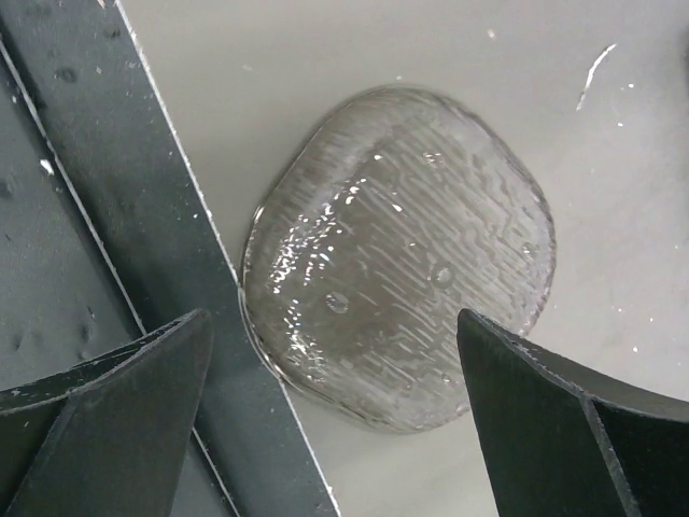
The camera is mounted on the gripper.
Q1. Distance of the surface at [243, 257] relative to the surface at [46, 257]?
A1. 6.3 centimetres

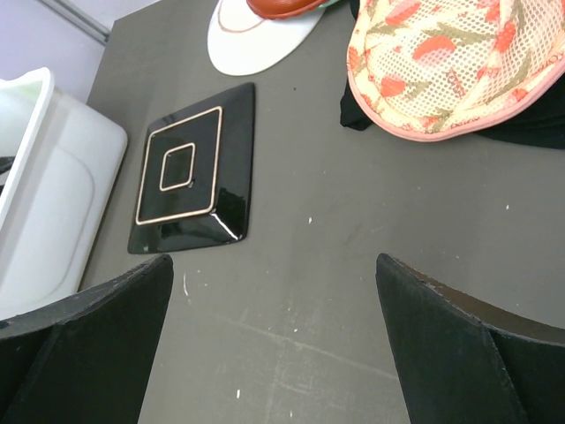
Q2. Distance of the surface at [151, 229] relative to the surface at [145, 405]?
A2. 21.2 centimetres

